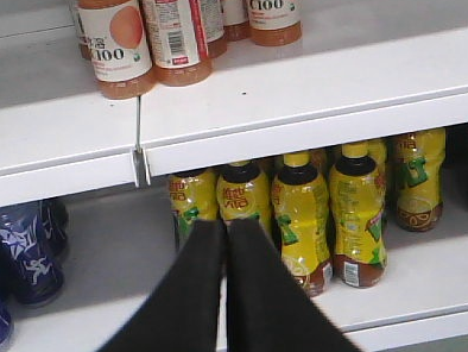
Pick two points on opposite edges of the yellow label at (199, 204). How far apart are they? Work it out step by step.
True size ≈ 5.6 cm
Endpoints: (173, 209), (216, 202)
Size in pixels = √((216 - 173)² + (209 - 202)²) = 44 px
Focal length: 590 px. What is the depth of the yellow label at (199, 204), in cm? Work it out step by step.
Distance from the camera = focal length · true size / size in pixels = 590 · 5.6 / 44 = 75.1 cm
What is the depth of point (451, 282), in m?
0.738
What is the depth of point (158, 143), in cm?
55.4
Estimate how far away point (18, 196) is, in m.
0.548
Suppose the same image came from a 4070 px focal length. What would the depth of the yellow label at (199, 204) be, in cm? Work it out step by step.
Distance from the camera = focal length · true size / size in pixels = 4070 · 5.6 / 44 = 518.0 cm
